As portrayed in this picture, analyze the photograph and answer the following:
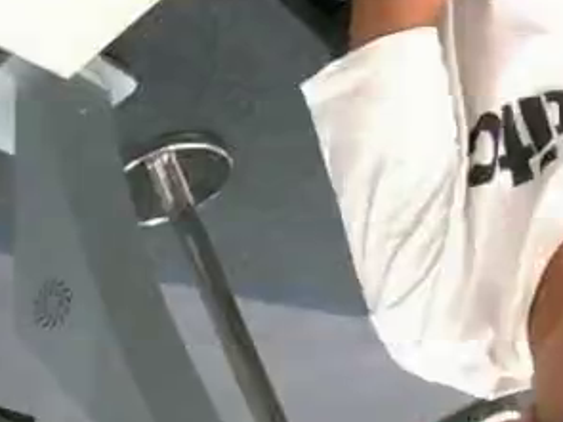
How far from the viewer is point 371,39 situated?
736mm

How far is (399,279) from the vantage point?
2.422 ft

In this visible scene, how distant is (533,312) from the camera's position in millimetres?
725

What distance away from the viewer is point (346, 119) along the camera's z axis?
0.75 m

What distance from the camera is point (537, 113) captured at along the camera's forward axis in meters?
0.78

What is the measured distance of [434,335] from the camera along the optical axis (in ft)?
2.44

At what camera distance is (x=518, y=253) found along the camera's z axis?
74.5 cm

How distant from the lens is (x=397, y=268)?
738 millimetres

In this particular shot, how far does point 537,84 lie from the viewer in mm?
785
